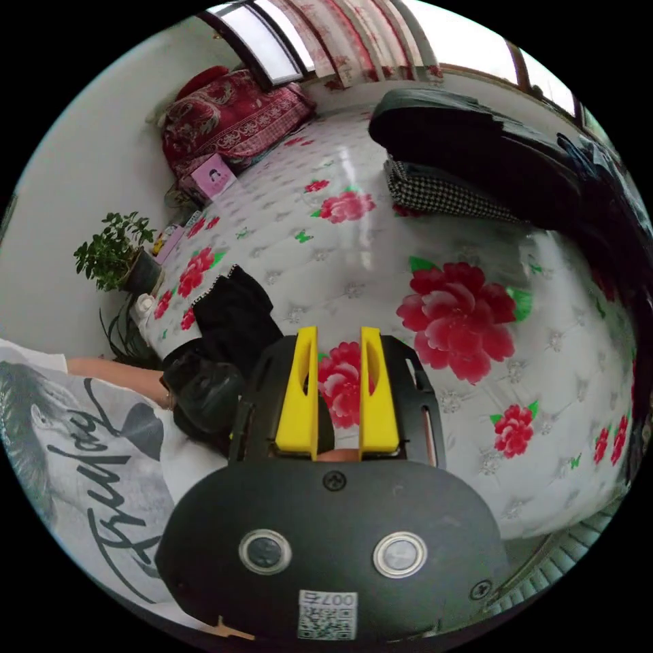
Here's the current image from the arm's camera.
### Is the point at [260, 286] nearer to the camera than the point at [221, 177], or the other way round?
the point at [260, 286]

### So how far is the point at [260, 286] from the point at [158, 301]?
64.2 cm

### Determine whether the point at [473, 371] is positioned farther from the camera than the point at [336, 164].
no

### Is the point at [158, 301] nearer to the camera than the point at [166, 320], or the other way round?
the point at [166, 320]

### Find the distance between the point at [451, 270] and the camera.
30.7 cm

